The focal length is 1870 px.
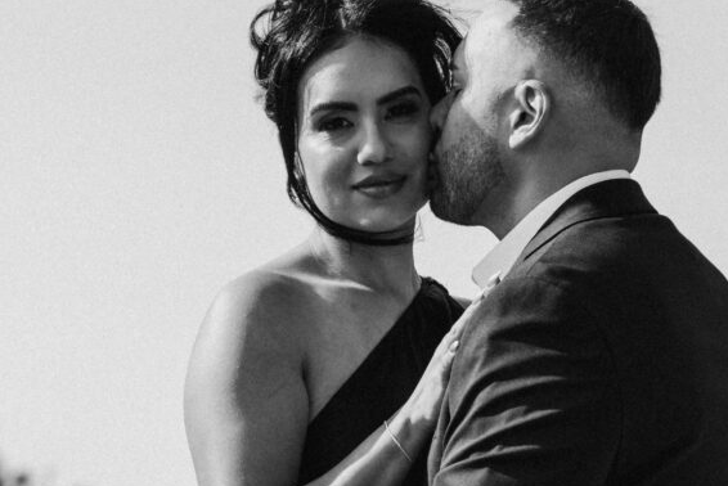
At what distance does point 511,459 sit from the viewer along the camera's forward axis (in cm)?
354

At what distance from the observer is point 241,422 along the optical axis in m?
4.33

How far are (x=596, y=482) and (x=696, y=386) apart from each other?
297 mm

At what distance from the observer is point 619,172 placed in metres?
4.00

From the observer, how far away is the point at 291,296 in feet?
15.0

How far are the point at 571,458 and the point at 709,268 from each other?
63 cm

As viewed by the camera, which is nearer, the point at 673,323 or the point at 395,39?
the point at 673,323

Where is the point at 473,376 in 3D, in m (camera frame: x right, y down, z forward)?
(0.22, 0.26, 3.67)

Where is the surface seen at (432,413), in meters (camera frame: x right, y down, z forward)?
(0.15, 0.37, 4.04)

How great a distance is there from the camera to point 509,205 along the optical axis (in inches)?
160

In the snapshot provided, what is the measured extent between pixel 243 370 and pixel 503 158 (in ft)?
2.69

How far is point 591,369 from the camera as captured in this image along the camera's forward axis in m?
3.60

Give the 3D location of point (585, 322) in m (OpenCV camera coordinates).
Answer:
(0.43, 0.15, 3.62)

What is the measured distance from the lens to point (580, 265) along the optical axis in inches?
146

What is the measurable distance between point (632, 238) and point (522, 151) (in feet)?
1.15

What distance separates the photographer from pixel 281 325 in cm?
447

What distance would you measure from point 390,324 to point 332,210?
324 mm

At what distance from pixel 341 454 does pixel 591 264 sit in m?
0.97

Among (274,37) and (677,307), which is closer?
(677,307)

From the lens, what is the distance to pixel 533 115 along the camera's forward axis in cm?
401

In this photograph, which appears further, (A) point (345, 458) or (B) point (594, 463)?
(A) point (345, 458)
